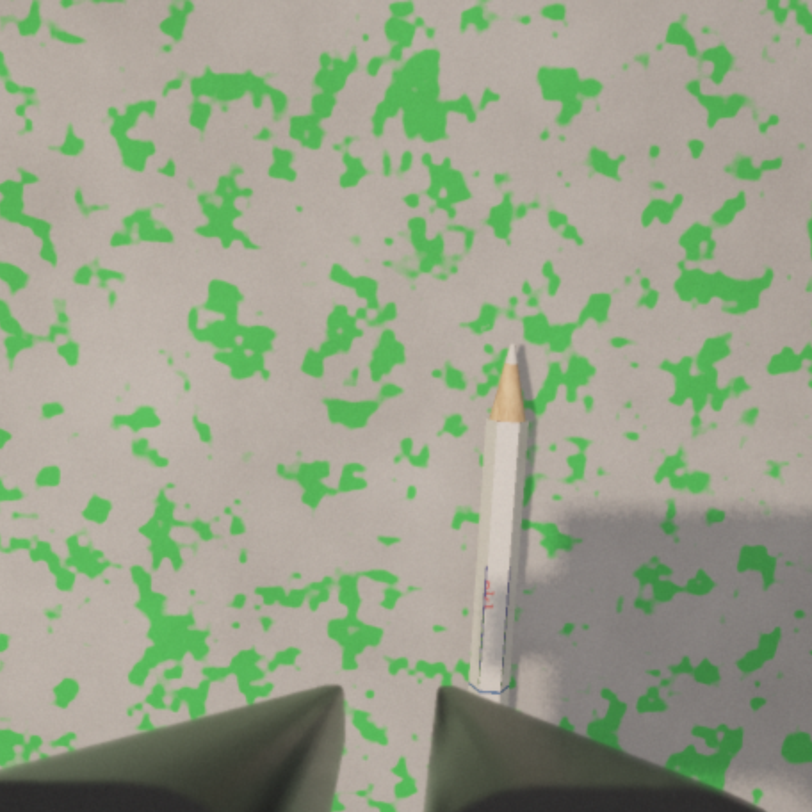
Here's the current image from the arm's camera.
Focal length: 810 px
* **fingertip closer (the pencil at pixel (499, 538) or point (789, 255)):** pencil at pixel (499, 538)
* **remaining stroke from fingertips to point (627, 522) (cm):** 10.7
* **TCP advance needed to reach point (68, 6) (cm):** 11.2
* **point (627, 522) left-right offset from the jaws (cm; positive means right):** 5.2
